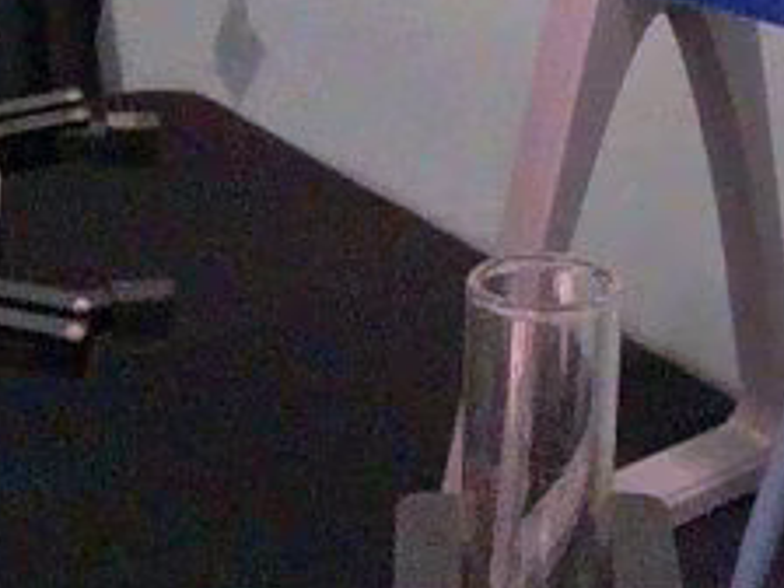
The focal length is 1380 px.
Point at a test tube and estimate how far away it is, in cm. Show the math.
Pixel: (540, 414)
Edges: (463, 533), (607, 533)
Size in pixels = 607 - 463 = 144 px
True size ~ 1.5 cm
Depth = focal length * true size / size in pixels = 1380 * 1.5 / 144 = 14.4 cm
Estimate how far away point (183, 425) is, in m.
0.547
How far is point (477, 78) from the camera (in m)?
0.689
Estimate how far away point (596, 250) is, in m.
0.632
